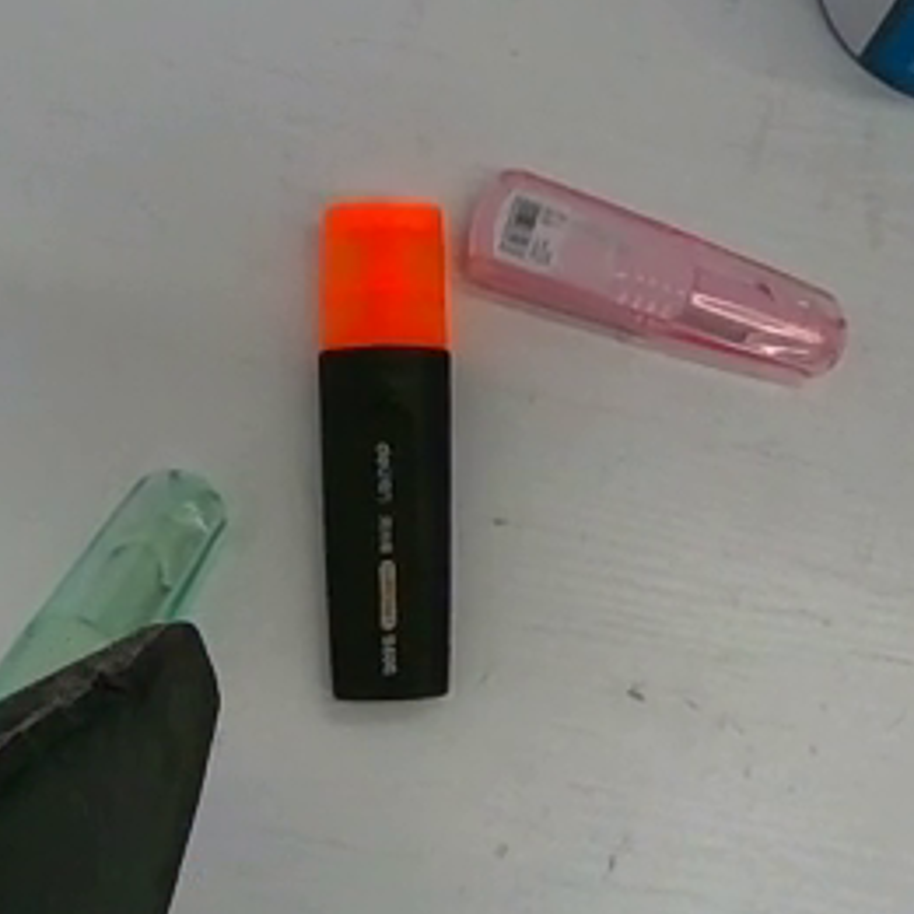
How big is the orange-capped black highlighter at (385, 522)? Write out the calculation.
True size: about 10.3 cm
Edge pixels: (385, 204), (385, 698)
Size in the image = 698 - 204 = 494 px
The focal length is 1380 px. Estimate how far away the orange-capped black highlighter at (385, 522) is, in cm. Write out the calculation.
Distance from the camera = focal length * true size / size in the image = 1380 * 10.3 / 494 = 28.8 cm
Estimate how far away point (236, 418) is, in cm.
29.6
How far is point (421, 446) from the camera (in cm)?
28.5
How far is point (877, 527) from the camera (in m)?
0.309
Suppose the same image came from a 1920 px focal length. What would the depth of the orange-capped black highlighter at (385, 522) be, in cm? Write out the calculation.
Distance from the camera = focal length * true size / size in the image = 1920 * 10.3 / 494 = 40.0 cm
